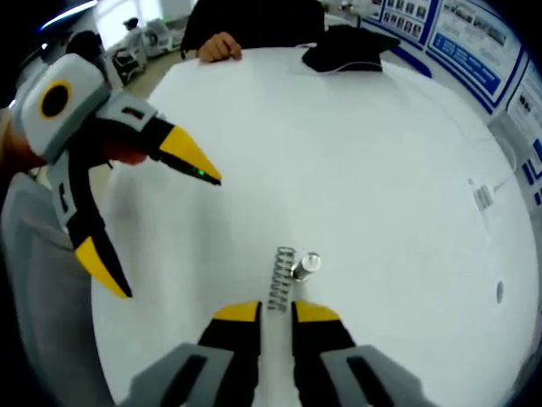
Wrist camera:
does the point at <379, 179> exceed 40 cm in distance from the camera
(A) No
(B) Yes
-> A
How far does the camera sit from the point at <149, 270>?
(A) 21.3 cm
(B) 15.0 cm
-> B
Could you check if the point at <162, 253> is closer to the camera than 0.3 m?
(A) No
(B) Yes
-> B
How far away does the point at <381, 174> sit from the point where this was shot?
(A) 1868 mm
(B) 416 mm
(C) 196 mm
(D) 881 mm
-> C
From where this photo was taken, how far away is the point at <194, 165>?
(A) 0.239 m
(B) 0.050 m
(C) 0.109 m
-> C
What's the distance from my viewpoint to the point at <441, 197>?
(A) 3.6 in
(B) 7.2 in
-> B
